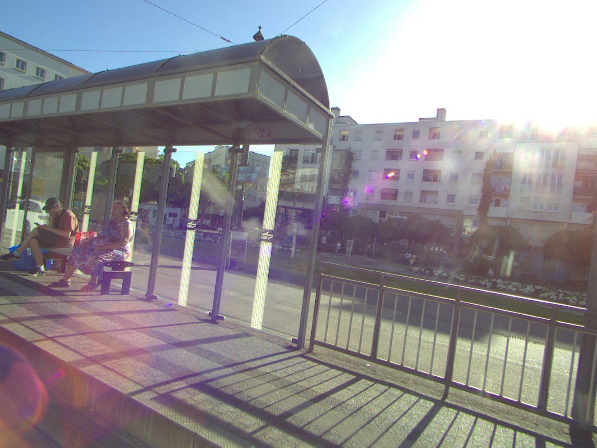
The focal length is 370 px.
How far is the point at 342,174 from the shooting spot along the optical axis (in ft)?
185

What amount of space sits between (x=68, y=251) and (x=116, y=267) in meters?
1.20

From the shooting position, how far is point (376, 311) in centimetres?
836

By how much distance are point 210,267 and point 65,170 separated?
21.0ft

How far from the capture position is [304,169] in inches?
2371

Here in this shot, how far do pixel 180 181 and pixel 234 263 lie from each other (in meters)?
38.5

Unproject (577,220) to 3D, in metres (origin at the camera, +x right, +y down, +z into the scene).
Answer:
(31.53, -0.31, 41.83)

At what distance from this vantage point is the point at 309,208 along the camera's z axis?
35.1 m

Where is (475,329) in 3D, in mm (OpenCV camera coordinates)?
(3911, 2254, 8129)

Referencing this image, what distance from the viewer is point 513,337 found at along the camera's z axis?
7.79 metres

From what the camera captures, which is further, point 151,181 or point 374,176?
point 374,176

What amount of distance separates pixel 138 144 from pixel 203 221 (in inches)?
2993

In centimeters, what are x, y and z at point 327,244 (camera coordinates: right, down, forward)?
(286, 195, 3572)

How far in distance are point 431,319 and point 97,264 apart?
278 inches

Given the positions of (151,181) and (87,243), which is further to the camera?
(151,181)

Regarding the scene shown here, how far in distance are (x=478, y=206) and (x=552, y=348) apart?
44.6 meters

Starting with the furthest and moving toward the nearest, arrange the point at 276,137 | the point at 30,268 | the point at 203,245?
the point at 203,245
the point at 30,268
the point at 276,137

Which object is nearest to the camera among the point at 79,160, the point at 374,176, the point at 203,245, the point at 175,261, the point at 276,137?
the point at 276,137

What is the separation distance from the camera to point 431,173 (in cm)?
5246

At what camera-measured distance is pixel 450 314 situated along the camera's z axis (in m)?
9.25

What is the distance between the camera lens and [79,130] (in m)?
6.56

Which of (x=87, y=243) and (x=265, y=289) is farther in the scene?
(x=265, y=289)

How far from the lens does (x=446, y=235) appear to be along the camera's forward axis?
4312 cm
